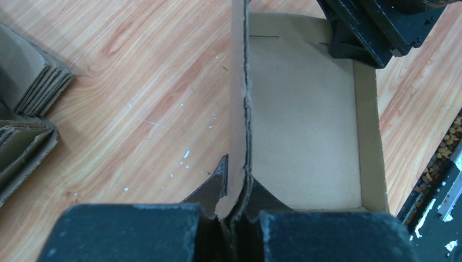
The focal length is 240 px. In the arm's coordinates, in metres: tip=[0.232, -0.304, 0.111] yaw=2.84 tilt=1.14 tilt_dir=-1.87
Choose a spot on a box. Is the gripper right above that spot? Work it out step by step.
Box: at (305, 139)
Spot straight below the gripper: (233, 173)
Gap right in the picture ≈ 0.074 m
Gap up in the picture ≈ 0.035 m
Picture right, in the arm's axes = (cos(yaw), sin(yaw)) = (cos(2.84), sin(2.84)) = (-0.955, 0.297)
Picture up, in the arm's axes = (-sin(yaw), cos(yaw)) = (-0.297, -0.955)
Move = gap right × picture right + gap up × picture up = 0.074 × (-0.955, 0.297) + 0.035 × (-0.297, -0.955) = (-0.081, -0.011) m
Goal = tip + move = (0.232, -0.304) + (-0.081, -0.011) = (0.151, -0.315) m
Length of the move = √((-0.081)² + (-0.011)²) = 0.082 m
Lined up (within 0.02 m)? 0.082 ≥ 0.02, so no
